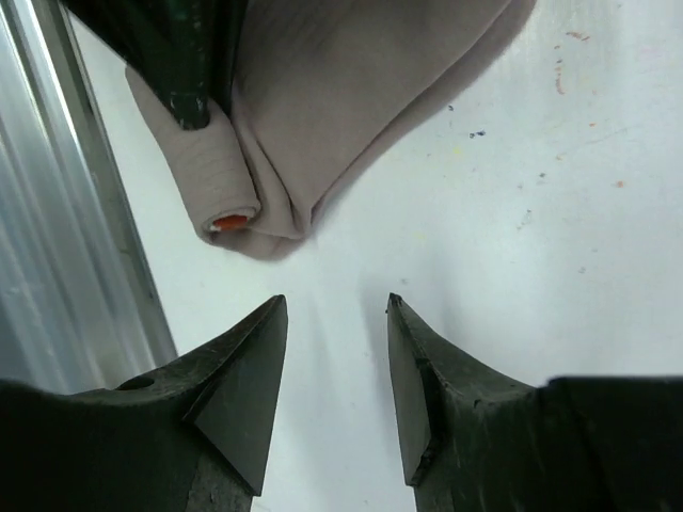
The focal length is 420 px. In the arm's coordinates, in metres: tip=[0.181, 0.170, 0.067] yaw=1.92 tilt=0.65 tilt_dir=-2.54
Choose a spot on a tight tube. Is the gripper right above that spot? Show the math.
Tight tube: at (222, 190)
Going straight down, the gripper lands at: (363, 262)
Offset right in the image ≈ -0.054 m
Offset up in the image ≈ 0.038 m
Image right, in the arm's axes = (cos(yaw), sin(yaw)) = (cos(1.92), sin(1.92)) = (-0.342, 0.940)
Image up, in the arm's axes = (-sin(yaw), cos(yaw)) = (-0.940, -0.342)
Move = offset right * image right + offset up * image up = -0.054 * (-0.342, 0.940) + 0.038 * (-0.940, -0.342) = (-0.017, -0.064) m
Goal = tip + move = (0.181, 0.170) + (-0.017, -0.064) = (0.164, 0.106) m
Distance to move = sqrt((-0.017)^2 + (-0.064)^2) = 0.066 m
Lined up (within 0.02 m)? 0.066 >= 0.02, so no
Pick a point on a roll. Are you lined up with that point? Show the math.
Roll: at (208, 169)
Going straight down, the gripper lands at: (363, 262)
Offset right in the image ≈ -0.061 m
Offset up in the image ≈ 0.047 m
Image right, in the arm's axes = (cos(yaw), sin(yaw)) = (cos(1.92), sin(1.92)) = (-0.342, 0.940)
Image up, in the arm's axes = (-sin(yaw), cos(yaw)) = (-0.940, -0.342)
Move = offset right * image right + offset up * image up = -0.061 * (-0.342, 0.940) + 0.047 * (-0.940, -0.342) = (-0.023, -0.073) m
Goal = tip + move = (0.181, 0.170) + (-0.023, -0.073) = (0.158, 0.097) m
Distance to move = sqrt((-0.023)^2 + (-0.073)^2) = 0.077 m
Lined up (within 0.02 m)? 0.077 >= 0.02, so no
